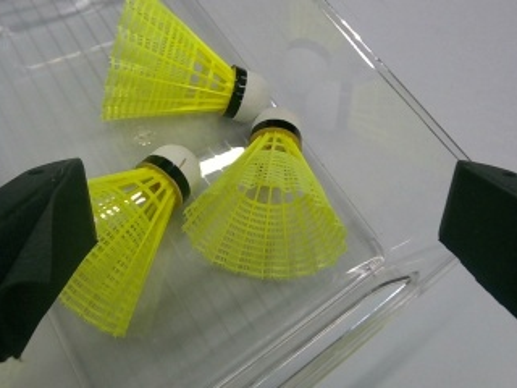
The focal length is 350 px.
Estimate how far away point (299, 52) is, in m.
0.229
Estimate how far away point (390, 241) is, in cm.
18.7
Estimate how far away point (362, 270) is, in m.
0.178
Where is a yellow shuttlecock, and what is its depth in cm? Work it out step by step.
Location: (138, 196)
Opposite edges: (79, 316), (158, 149)
Apparent size = √((158 - 79)² + (316 - 149)²) = 185 px
Real size ≈ 7.4 cm
Depth = focal length · real size / apparent size = 350 · 7.4 / 185 = 14.0 cm
